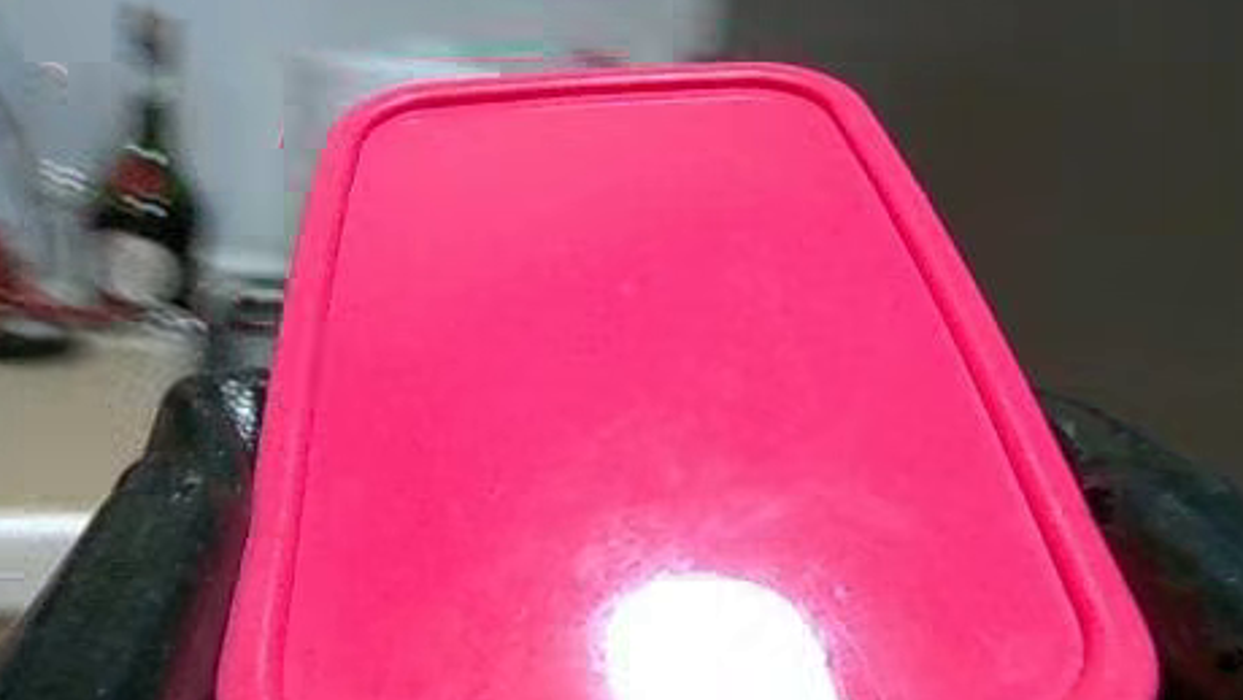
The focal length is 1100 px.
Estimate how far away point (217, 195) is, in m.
0.983
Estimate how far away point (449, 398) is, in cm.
8.1
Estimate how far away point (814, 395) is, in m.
0.080
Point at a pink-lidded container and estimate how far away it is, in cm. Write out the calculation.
Location: (690, 633)
Edge pixels: (248, 541), (1097, 535)
Size in the image = √((1097 - 248)² + (541 - 535)²) = 849 px
Real size ≈ 5.4 cm
Distance = focal length · real size / size in the image = 1100 · 5.4 / 849 = 7.0 cm
